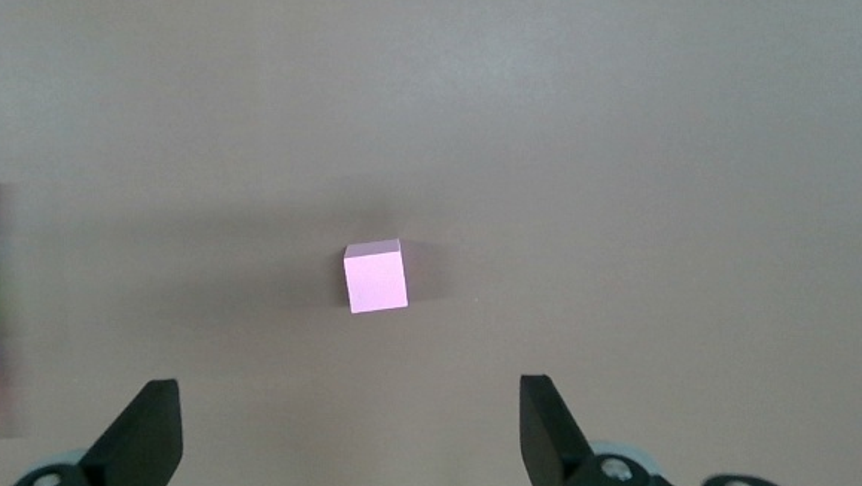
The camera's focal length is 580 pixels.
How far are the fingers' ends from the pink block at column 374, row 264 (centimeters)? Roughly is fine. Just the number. 44
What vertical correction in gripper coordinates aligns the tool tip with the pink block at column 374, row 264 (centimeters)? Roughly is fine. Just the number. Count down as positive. 8
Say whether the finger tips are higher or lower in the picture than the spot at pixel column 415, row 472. higher
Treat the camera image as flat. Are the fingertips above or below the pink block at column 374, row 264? below
